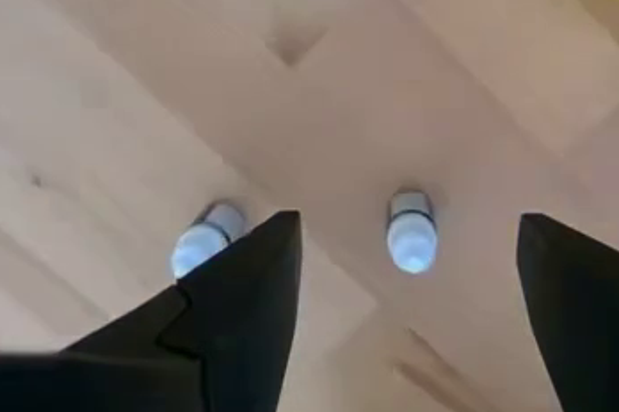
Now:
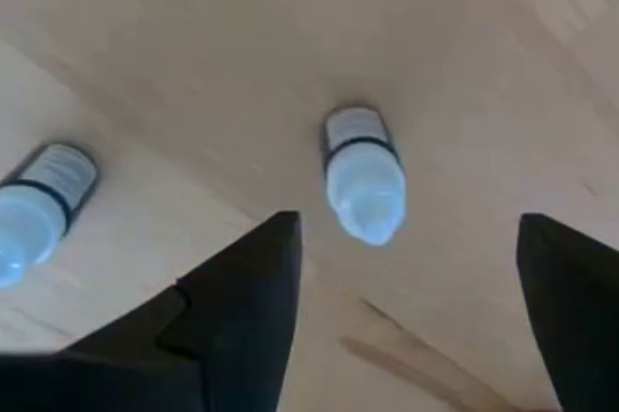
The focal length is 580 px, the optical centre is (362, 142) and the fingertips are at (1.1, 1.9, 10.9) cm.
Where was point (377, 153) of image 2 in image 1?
[420, 220]
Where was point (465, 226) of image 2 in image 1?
[486, 280]
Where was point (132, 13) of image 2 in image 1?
[277, 124]
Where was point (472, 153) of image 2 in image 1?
[490, 227]
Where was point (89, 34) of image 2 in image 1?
[250, 135]
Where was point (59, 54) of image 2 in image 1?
[229, 146]
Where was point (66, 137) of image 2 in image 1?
[229, 198]
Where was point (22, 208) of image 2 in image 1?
[207, 237]
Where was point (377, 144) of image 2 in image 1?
[422, 215]
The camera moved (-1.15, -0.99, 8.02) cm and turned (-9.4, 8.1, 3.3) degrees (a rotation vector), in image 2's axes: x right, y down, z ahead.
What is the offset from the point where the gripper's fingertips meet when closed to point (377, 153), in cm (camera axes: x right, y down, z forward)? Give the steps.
In image 1: (420, 220)
Lens distortion: small
Corrected for the turn = (420, 220) rotated by (9.4, -8.1, -3.3) degrees = (339, 123)
Disparity in x = 339 − 377 = -38 px
Pixels from centre = 339 − 362 = -23 px
Depth = (focal length × move right − pixels from centre × move ahead) ÷ disparity = (580 × (-1.15) − (-23) × 8.02) ÷ (-38) = (-667 − (-184.46)) ÷ (-38) = -482.54 ÷ (-38) = 12.7 cm
Right of the camera = (x − centre x) × depth ÷ focal length = (377 − 362) × 12.7 ÷ 580 = 0.3 cm
Down from the camera = (y − centre y) × depth ÷ focal length = (153 − 142) × 12.7 ÷ 580 = 0.2 cm
From the fingertips = (right, down, depth) − fingertips = (0.3, 0.2, 12.7) − (1.1, 1.9, 10.9) = (-0.8, -1.7, 1.8) cm
If I closed now, would that point be between the fingertips? no
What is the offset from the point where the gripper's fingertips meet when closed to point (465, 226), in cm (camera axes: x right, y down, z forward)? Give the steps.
In image 1: (486, 280)
Lens distortion: small
Corrected for the turn = (486, 280) rotated by (9.4, -8.1, -3.3) degrees = (405, 176)
Disparity in x = 405 − 465 = -60 px
Pixels from centre = 405 − 362 = 43 px
Depth = (focal length × move right − pixels from centre × move ahead) ÷ disparity = (580 × (-1.15) − 43 × 8.02) ÷ (-60) = (-667 − 344.86) ÷ (-60) = -1011.86 ÷ (-60) = 16.9 cm
Right of the camera = (x − centre x) × depth ÷ focal length = (465 − 362) × 16.9 ÷ 580 = 3.0 cm
Down from the camera = (y − centre y) × depth ÷ focal length = (226 − 142) × 16.9 ÷ 580 = 2.4 cm
From the fingertips = (right, down, depth) − fingertips = (3.0, 2.4, 16.9) − (1.1, 1.9, 10.9) = (1.9, 0.5, 6.0) cm
If I closed now, would that point be between the fingertips? no
